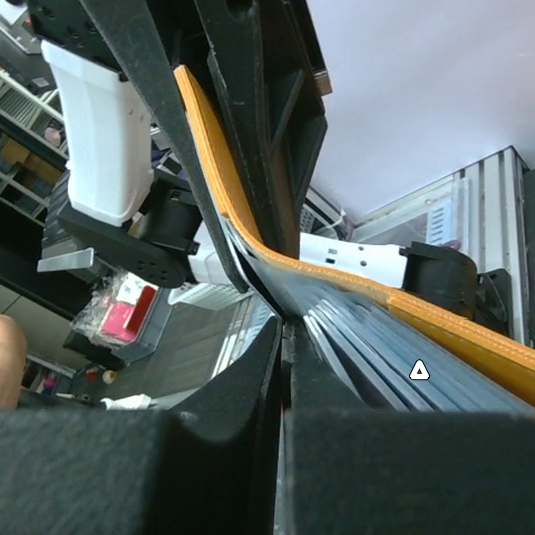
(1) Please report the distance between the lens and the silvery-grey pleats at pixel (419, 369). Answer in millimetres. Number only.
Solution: 100
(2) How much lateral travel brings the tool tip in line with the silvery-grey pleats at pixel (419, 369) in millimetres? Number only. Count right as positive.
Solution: 30
